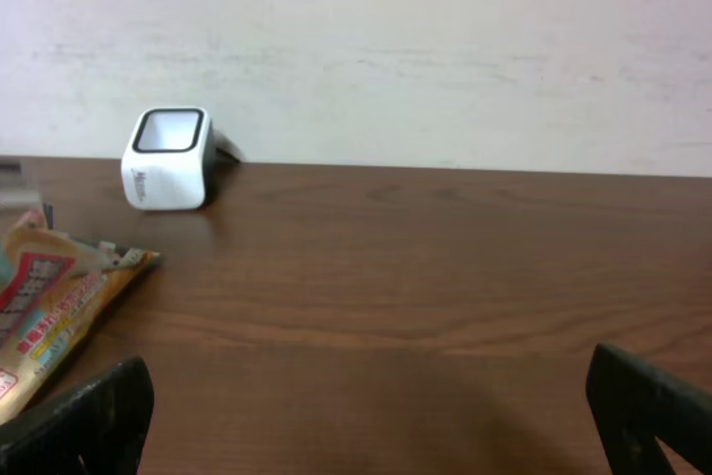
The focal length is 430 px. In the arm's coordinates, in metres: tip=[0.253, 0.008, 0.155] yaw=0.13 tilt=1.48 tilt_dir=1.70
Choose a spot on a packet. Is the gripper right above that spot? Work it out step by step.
Packet: at (36, 309)
Where the gripper would land: below the image
Offset right in the image: about -0.230 m
Offset up in the image: about 0.167 m
Image right, in the arm's axes = (cos(yaw), sin(yaw)) = (cos(0.13), sin(0.13)) = (0.992, 0.130)
Image up, in the arm's axes = (-sin(yaw), cos(yaw)) = (-0.130, 0.992)
Move = offset right * image right + offset up * image up = -0.230 * (0.992, 0.130) + 0.167 * (-0.130, 0.992) = (-0.250, 0.136) m
Target = tip + move = (0.253, 0.008) + (-0.250, 0.136) = (0.003, 0.144) m
Distance to move = sqrt((-0.250)^2 + 0.136^2) = 0.285 m
Lined up (within 0.02 m)? 0.285 >= 0.02, so no
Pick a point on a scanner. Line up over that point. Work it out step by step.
Scanner: at (168, 158)
Where the gripper would land: below the image
Offset right in the image: about -0.212 m
Offset up in the image: about 0.376 m
Image right, in the arm's axes = (cos(yaw), sin(yaw)) = (cos(0.13), sin(0.13)) = (0.992, 0.130)
Image up, in the arm's axes = (-sin(yaw), cos(yaw)) = (-0.130, 0.992)
Move = offset right * image right + offset up * image up = -0.212 * (0.992, 0.130) + 0.376 * (-0.130, 0.992) = (-0.259, 0.345) m
Target = tip + move = (0.253, 0.008) + (-0.259, 0.345) = (-0.006, 0.353) m
Distance to move = sqrt((-0.259)^2 + 0.345^2) = 0.431 m
Already lined up (within 0.02 m)? 0.431 >= 0.02, so no
